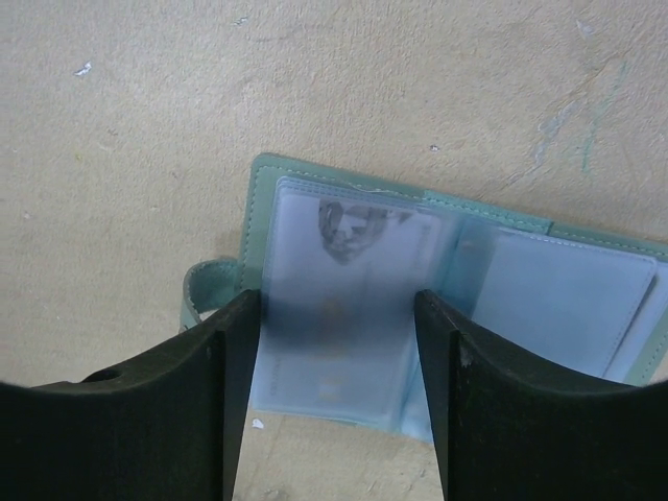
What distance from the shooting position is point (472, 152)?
0.435ft

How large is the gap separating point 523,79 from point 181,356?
0.401 ft

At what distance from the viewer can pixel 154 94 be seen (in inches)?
5.26

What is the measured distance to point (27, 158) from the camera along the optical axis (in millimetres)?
145

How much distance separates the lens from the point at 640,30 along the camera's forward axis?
0.116 meters

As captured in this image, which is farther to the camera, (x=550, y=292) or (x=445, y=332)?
(x=550, y=292)

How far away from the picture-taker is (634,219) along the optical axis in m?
0.136

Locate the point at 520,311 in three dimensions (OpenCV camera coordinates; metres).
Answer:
(0.062, 0.019, 0.141)

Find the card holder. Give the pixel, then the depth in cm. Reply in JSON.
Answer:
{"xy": [522, 282], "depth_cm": 13.6}

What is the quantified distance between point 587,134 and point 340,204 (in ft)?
0.264

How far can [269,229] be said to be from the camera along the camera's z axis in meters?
0.142

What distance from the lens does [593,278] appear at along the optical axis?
13.2 centimetres

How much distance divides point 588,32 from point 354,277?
0.102 meters

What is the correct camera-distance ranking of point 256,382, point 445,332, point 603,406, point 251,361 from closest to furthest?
point 603,406 → point 445,332 → point 251,361 → point 256,382

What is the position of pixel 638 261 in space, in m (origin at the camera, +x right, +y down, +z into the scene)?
(0.095, 0.002, 0.129)

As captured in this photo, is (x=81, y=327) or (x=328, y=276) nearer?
(x=328, y=276)

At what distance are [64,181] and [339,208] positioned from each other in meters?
0.102

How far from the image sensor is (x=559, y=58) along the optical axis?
0.395ft
